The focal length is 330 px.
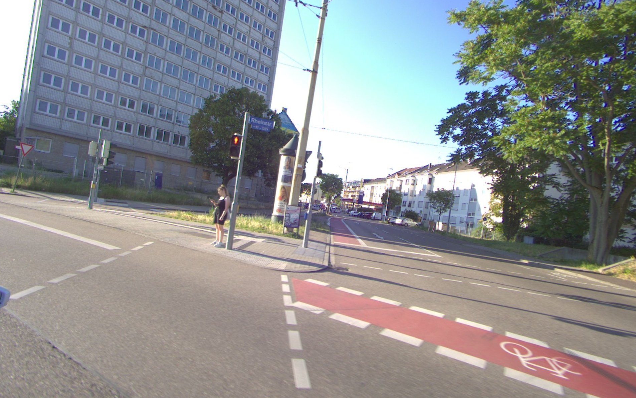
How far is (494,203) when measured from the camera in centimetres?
4746

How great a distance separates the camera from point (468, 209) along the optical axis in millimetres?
64449

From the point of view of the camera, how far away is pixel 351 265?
29.3ft

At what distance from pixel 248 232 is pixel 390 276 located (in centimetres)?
673

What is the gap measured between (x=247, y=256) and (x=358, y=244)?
750 centimetres

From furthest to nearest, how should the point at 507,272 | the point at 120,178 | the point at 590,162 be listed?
the point at 120,178 > the point at 590,162 > the point at 507,272

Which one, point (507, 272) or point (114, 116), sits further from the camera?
point (114, 116)

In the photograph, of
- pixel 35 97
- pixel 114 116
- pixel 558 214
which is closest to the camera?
pixel 558 214

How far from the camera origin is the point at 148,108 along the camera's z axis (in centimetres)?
4041

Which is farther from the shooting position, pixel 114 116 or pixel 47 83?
pixel 114 116

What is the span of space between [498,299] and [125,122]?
140ft

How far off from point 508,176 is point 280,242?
17728 mm

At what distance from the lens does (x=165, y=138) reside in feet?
143

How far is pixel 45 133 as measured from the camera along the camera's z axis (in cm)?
3366

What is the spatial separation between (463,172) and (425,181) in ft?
39.0

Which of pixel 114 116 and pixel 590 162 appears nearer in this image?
pixel 590 162

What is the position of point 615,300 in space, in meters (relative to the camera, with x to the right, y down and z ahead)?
(8.11, 2.66, 8.88)

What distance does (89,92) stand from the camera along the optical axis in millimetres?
36170

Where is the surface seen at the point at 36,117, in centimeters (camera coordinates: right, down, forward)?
(-2799, -775, 3307)

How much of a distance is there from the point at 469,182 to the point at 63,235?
6803 centimetres

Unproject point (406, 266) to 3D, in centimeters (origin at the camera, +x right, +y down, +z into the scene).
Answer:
(271, 200, 1005)

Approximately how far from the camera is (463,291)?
731 cm

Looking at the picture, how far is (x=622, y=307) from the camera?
781 centimetres
